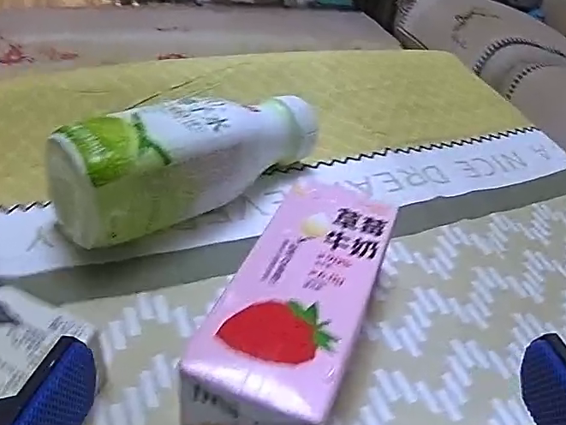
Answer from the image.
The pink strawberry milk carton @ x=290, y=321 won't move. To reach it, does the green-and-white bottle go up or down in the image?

down

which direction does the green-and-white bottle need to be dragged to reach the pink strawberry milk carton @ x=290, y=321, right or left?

right

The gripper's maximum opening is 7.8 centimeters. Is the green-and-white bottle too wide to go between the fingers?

no

